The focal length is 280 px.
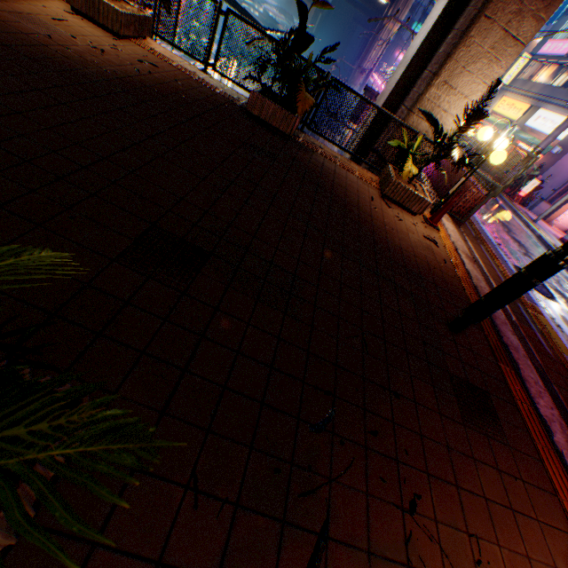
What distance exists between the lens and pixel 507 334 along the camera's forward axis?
4.41 m

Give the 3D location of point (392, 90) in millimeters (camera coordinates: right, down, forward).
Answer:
(2823, -5036, 7375)

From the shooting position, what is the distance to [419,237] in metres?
5.71

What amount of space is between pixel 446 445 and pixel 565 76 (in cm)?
3330

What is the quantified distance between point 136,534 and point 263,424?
826 millimetres

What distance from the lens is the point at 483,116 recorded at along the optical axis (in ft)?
18.2

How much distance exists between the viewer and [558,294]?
370 inches

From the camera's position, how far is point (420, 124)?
7.08 metres

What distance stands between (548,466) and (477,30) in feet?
25.6

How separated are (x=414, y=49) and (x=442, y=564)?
9.50 m

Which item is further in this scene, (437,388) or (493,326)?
(493,326)

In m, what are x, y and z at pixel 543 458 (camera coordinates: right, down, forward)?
(2.69, 1.81, 2.94)

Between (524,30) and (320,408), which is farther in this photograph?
(524,30)

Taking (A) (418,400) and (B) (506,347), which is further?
(B) (506,347)

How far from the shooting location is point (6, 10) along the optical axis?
414 cm

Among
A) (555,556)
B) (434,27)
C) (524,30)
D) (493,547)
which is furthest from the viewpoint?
(434,27)

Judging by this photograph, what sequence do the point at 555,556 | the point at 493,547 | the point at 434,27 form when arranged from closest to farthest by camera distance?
the point at 493,547
the point at 555,556
the point at 434,27

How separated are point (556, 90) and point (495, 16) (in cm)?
2444

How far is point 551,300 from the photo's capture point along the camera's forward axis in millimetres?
8508

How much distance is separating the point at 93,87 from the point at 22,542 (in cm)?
478

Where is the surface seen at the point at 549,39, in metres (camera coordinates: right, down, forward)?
(23.40, -21.52, 25.00)

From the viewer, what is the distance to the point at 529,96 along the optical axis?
2397 centimetres

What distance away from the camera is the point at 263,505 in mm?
1598
